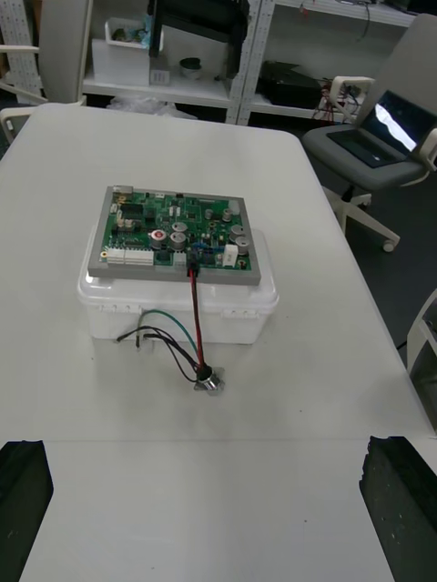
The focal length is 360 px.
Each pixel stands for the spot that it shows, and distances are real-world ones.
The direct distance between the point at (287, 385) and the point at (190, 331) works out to 0.153 m.
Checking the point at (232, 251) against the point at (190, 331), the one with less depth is the point at (232, 251).
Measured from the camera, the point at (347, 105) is 2.803 m away.
